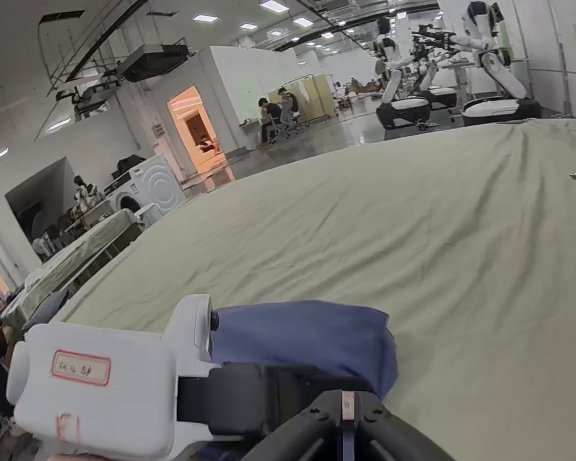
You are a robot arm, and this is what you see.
distance from point (x=94, y=337) to point (x=124, y=137) (meters) = 8.72
point (x=131, y=61) → point (x=157, y=173) length (meters) = 4.80
point (x=309, y=213) distance from viewpoint (meters) = 0.60
point (x=199, y=186) to point (x=309, y=213) straight line (meters) = 5.64
